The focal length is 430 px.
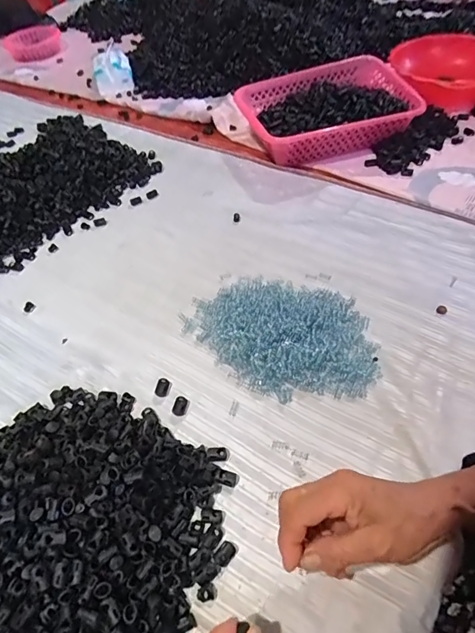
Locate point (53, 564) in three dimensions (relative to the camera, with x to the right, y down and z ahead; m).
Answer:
(-0.153, 0.206, 0.354)

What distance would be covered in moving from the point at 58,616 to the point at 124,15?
1.458 meters

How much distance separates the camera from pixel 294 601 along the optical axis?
0.355 metres

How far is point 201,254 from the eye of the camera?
633 millimetres

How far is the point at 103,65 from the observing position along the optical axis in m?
0.988

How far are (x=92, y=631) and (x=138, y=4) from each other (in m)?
1.465

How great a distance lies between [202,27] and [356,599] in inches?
44.54

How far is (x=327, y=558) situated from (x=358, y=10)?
1.211m

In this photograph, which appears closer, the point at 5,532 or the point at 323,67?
the point at 5,532

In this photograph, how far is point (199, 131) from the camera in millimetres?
868

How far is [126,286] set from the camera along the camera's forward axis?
600 mm

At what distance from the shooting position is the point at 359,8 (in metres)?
1.059

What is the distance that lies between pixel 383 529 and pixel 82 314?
441mm

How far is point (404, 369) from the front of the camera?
490 mm

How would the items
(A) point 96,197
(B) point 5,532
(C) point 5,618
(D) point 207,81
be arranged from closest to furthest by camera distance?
(C) point 5,618, (B) point 5,532, (A) point 96,197, (D) point 207,81

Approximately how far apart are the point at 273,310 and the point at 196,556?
11.08 inches

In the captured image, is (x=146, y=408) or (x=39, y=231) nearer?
(x=146, y=408)

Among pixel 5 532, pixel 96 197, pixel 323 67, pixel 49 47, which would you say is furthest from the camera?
pixel 49 47

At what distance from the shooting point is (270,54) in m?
0.918

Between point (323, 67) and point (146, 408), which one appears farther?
point (323, 67)

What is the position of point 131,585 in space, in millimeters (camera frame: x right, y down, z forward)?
(-87, 222, 351)

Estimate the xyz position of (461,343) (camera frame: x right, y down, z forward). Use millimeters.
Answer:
(271, 33, 515)

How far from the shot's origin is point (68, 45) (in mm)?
1215
